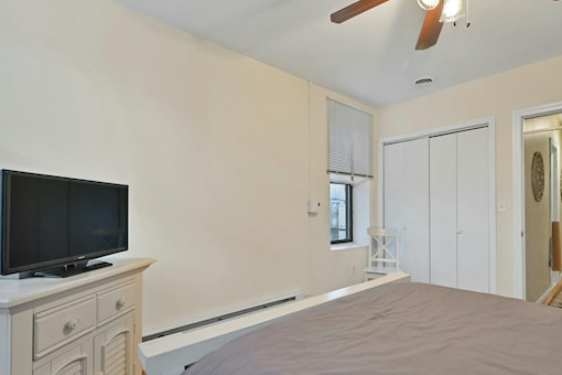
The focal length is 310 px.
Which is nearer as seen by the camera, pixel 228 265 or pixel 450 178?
pixel 228 265

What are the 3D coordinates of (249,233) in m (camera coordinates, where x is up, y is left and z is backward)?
(-0.40, 0.27, -2.74)

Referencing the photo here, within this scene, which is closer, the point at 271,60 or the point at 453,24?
the point at 453,24

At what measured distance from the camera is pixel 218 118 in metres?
2.58

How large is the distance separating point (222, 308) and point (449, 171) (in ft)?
8.93

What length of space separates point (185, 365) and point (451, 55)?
2.95 metres

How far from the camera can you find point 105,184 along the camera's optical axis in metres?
1.77

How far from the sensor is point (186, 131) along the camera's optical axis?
7.88 feet

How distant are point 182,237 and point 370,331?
5.47 feet

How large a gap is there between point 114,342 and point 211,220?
1.09m

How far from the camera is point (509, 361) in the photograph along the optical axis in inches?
31.9

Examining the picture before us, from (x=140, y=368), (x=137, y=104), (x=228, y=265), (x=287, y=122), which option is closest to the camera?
(x=140, y=368)

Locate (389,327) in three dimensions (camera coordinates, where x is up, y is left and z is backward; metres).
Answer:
(-0.48, -0.37, -1.05)

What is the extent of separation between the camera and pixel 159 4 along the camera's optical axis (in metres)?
2.12

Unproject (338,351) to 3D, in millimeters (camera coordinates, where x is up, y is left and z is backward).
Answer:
(-463, -164, -861)

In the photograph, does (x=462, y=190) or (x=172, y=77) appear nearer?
(x=172, y=77)

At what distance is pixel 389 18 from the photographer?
2168 millimetres

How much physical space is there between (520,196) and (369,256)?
5.46ft

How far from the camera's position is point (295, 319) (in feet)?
3.63

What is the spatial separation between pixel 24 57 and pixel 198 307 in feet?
6.13

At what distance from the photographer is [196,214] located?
2416 mm

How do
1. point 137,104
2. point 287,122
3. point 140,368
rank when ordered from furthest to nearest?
point 287,122
point 137,104
point 140,368

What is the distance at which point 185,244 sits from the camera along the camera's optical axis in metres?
2.34
